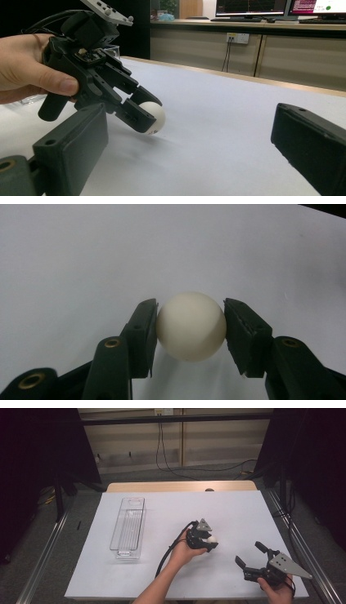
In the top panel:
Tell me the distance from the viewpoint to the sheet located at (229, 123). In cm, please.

The depth is 28.3 cm.

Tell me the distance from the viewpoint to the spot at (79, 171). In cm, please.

The depth is 6.3 cm.

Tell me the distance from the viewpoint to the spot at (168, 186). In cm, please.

The depth is 18.3 cm.

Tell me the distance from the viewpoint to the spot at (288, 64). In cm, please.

The depth is 136.2 cm.

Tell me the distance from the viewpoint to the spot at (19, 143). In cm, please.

The depth is 24.6 cm.

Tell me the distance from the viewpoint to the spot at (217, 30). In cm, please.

The depth is 151.2 cm.

